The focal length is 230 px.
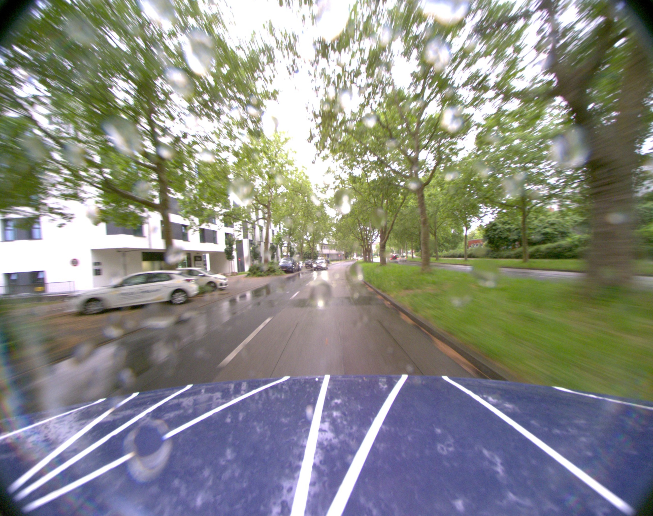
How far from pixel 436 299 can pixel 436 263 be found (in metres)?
34.9

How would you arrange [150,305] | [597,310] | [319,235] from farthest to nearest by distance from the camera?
[319,235]
[150,305]
[597,310]

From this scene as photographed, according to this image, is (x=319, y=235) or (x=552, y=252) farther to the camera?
(x=319, y=235)

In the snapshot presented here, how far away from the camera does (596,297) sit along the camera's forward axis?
4.38 m

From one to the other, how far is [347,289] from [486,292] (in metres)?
7.28

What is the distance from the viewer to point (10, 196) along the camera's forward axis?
404 inches

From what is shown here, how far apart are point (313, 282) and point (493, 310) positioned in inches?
506

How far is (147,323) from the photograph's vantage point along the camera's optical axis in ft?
23.8

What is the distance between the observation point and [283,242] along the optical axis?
37304mm

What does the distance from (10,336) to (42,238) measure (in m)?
26.4

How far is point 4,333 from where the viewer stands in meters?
4.67

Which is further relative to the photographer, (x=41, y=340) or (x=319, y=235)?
(x=319, y=235)

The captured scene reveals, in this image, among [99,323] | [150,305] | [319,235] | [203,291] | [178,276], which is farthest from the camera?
[319,235]

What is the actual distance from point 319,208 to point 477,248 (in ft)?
134

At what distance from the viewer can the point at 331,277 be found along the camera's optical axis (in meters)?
24.4

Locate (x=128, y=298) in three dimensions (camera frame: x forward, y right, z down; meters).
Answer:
(8.61, -7.48, 1.44)

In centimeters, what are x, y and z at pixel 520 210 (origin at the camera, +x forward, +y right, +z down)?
(2147, 1802, -470)

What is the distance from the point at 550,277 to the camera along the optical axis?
17.3m

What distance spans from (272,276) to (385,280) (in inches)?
561

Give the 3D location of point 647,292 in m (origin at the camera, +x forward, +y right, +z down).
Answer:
(4.14, 5.77, 0.58)

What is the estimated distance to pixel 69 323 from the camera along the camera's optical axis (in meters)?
7.75

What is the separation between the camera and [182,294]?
945 cm

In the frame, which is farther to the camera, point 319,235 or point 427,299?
point 319,235
